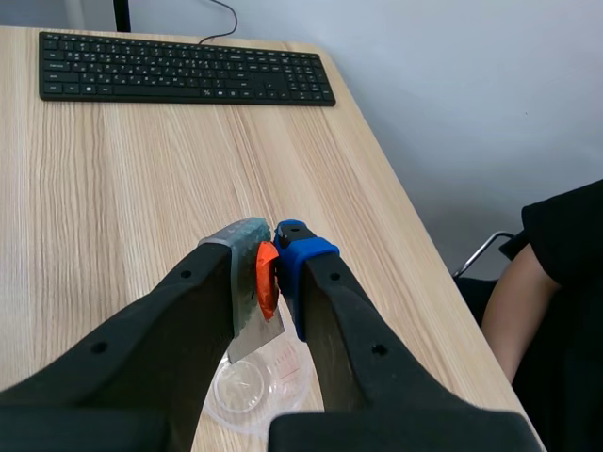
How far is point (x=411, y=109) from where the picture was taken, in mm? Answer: About 719 mm
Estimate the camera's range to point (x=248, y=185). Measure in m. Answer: About 0.484 m
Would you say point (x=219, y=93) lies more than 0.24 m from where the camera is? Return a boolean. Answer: True
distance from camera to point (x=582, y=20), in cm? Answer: About 52.4 cm
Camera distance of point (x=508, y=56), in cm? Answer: About 59.0 cm
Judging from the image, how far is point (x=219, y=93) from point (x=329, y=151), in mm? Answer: About 183 mm
